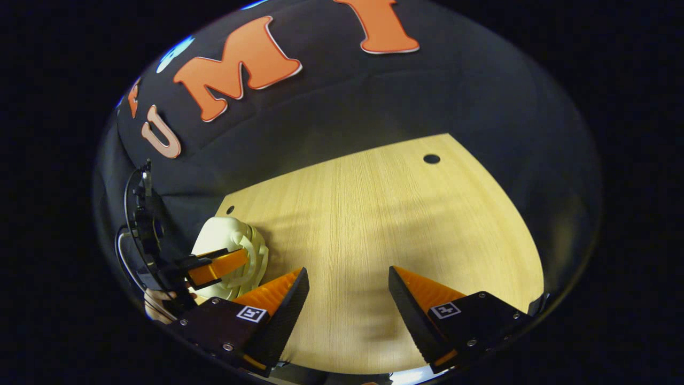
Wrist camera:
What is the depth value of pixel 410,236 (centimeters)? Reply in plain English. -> The camera is 33.4cm from pixel 410,236.
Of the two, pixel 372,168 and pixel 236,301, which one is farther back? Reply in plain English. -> Pixel 372,168 is the more distant one.
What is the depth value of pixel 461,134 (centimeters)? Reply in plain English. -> About 51.9cm.
